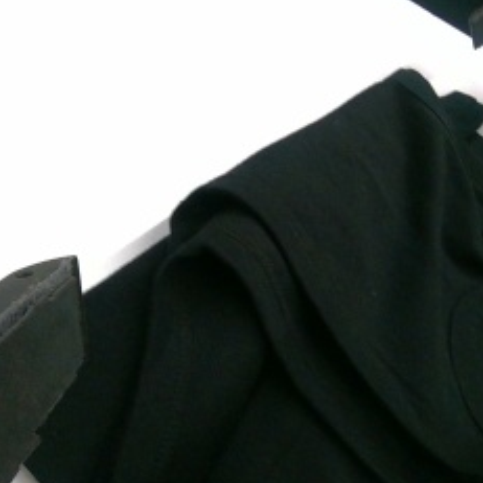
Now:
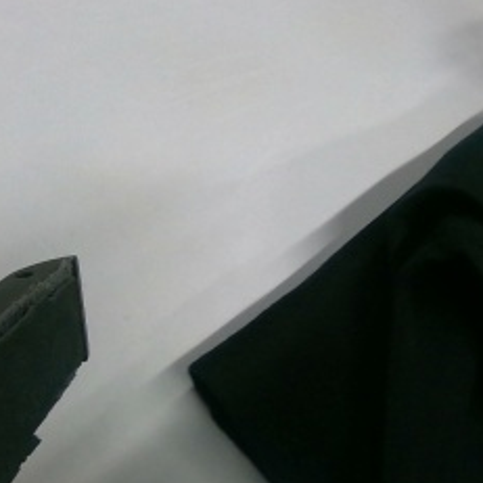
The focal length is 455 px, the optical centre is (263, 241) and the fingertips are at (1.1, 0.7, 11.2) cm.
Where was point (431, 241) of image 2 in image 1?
[191, 239]
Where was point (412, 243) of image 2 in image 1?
[181, 242]
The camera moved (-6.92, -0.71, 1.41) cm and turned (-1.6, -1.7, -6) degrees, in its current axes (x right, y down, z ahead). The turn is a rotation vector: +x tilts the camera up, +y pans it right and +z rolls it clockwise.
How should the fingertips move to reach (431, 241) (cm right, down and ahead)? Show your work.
Match in image 1: (191, 239)
Lens distortion: small
Without the rotation = (191, 239) rotated by (1.6, 1.7, 6) degrees = (206, 220)
Shift in x = 206 − 431 = -225 px
Pixels from centre = 206 − 263 = -57 px
Depth = (focal length × move right − pixels from centre × move ahead) ÷ shift = (455 × (-6.92) − (-57) × 1.41) ÷ (-225) = (-3148.6 − (-80.37)) ÷ (-225) = -3068.23 ÷ (-225) = 13.6 cm
Right of the camera = (x − centre x) × depth ÷ focal length = (431 − 263) × 13.6 ÷ 455 = 5.0 cm
Down from the camera = (y − centre y) × depth ÷ focal length = (241 − 241) × 13.6 ÷ 455 = 0.0 cm
From the fingertips = (right, down, depth) − fingertips = (5.0, 0.0, 13.6) − (1.1, 0.7, 11.2) = (3.9, -0.7, 2.4) cm
Between the fingers? no
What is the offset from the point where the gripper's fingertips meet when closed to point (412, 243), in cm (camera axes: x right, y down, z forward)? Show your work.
Match in image 1: (181, 242)
Lens distortion: small
Without the rotation = (181, 242) rotated by (1.6, 1.7, 6) degrees = (196, 222)
Shift in x = 196 − 412 = -216 px
Pixels from centre = 196 − 263 = -67 px
Depth = (focal length × move right − pixels from centre × move ahead) ÷ shift = (455 × (-6.92) − (-67) × 1.41) ÷ (-216) = (-3148.6 − (-94.47)) ÷ (-216) = -3054.13 ÷ (-216) = 14.1 cm
Right of the camera = (x − centre x) × depth ÷ focal length = (412 − 263) × 14.1 ÷ 455 = 4.6 cm
Down from the camera = (y − centre y) × depth ÷ focal length = (243 − 241) × 14.1 ÷ 455 = 0.1 cm
From the fingertips = (right, down, depth) − fingertips = (4.6, 0.1, 14.1) − (1.1, 0.7, 11.2) = (3.5, -0.6, 2.9) cm
Between the fingers? no
